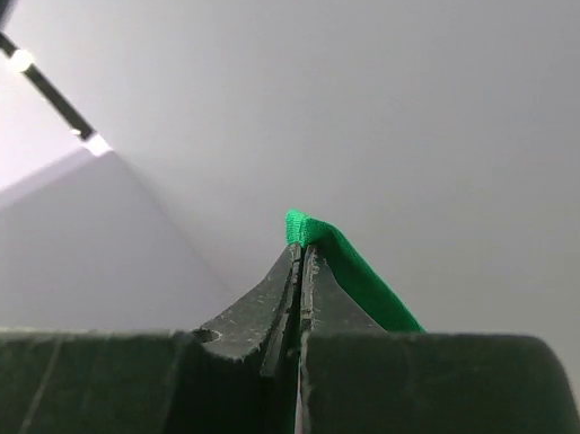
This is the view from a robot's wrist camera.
**Question:** From this vantage point, how far off is the point at (36, 159)?
**Answer:** Around 104.8 cm

**Question:** depth of the point at (375, 33)
**Answer:** Around 60.8 cm

**Question:** is the point at (486, 96) behind the point at (88, 306) depth-wise
(yes/no)
**Answer:** No

**Question:** Can you measure the point at (486, 96) to the point at (375, 33)?
**Answer:** Around 17.8 cm

**Question:** I wonder if the point at (246, 144) is further away from the camera than the point at (377, 97). (yes/no)
**Answer:** Yes

**Question:** Camera distance of the point at (375, 200)?
**Answer:** Around 76.2 cm

